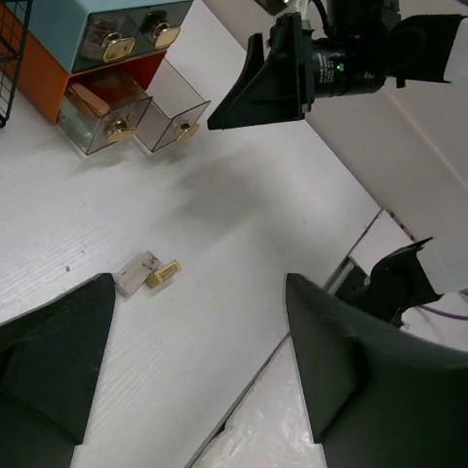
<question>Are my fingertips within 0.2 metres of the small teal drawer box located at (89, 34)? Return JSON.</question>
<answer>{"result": false}</answer>
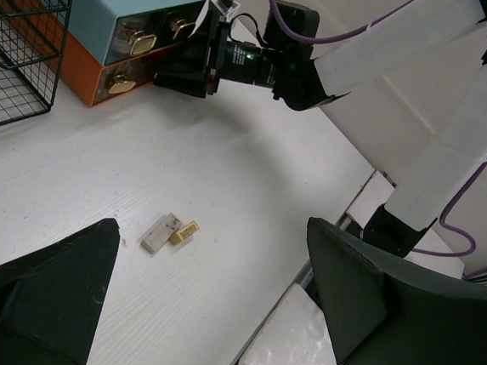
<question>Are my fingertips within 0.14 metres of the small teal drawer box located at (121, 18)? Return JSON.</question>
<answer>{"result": false}</answer>
